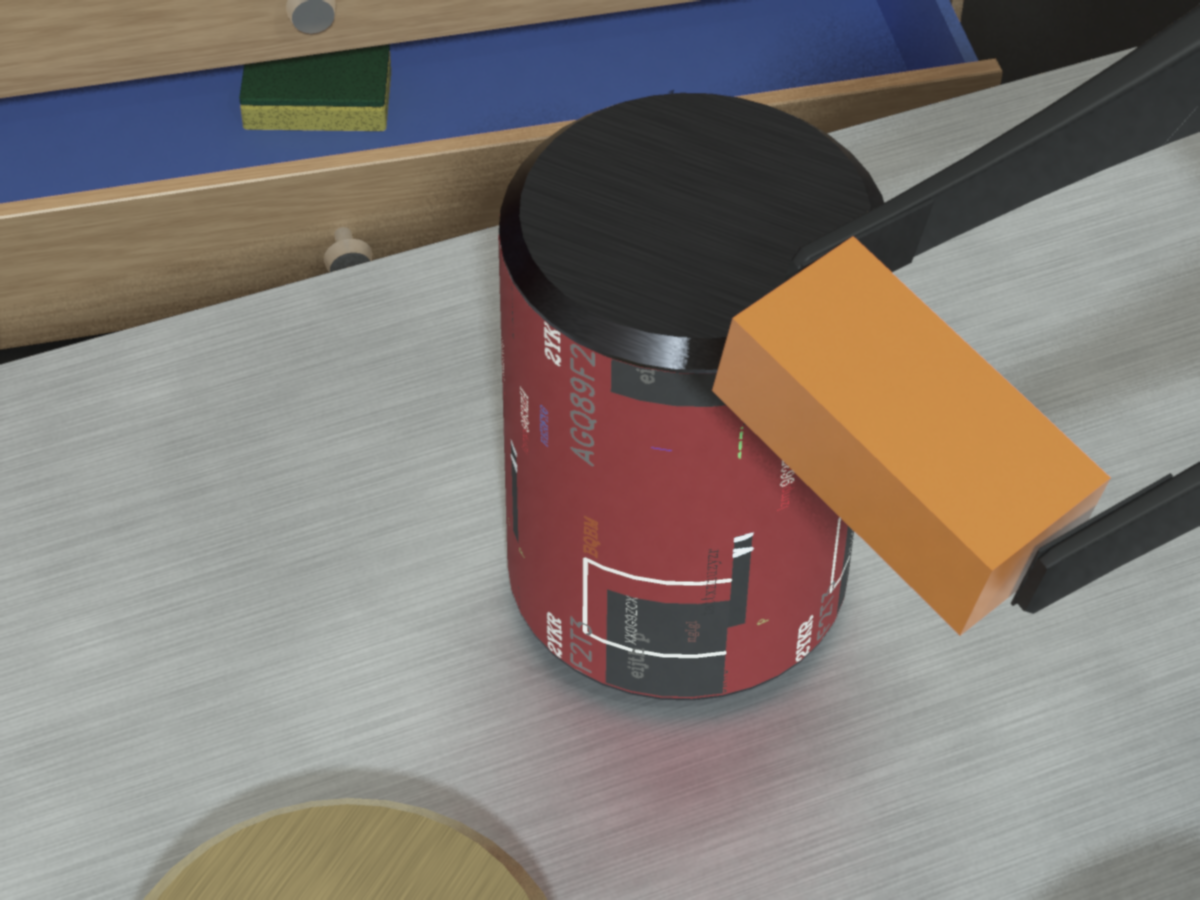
The width across the block at x=905, y=432 works out to 0.031 m.
A ruler laid along the block at x=905, y=432 would read about 0.055 m.
distance from the block at x=905, y=432 to the can at x=629, y=411 is roughly 0.111 m
